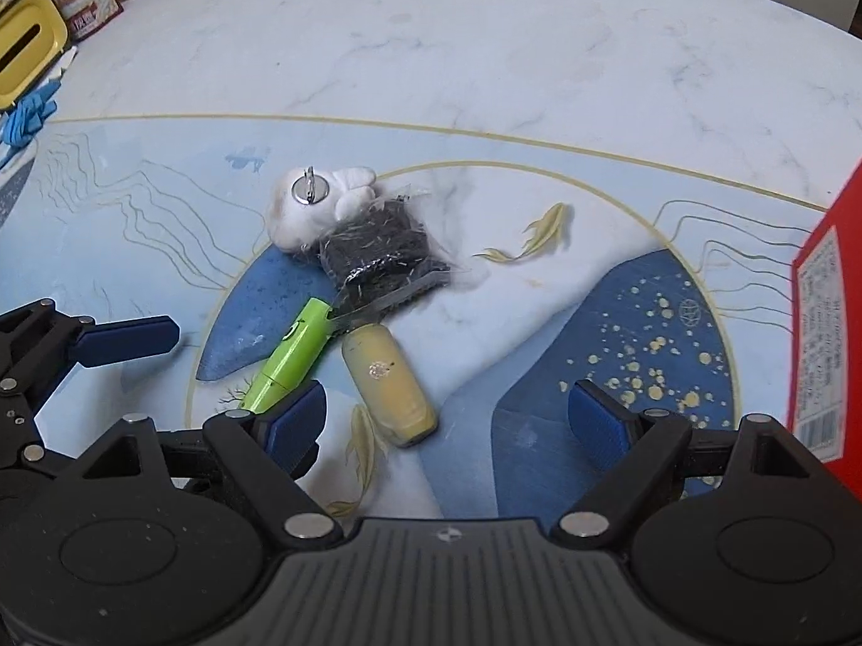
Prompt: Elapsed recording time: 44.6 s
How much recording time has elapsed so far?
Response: The elapsed recording time is 44.6 seconds.

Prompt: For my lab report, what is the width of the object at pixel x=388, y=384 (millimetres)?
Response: 23 millimetres

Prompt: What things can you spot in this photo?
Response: White plush with a pin, dark plastic-wrapped item, green cylinder, yellowish block, red box, blue crumpled item, yellow item, black gripper

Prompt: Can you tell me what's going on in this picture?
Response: A black robotic gripper with blue pads reaches over a patterned marble-look surface where a few small objects lie grouped together near a red box.

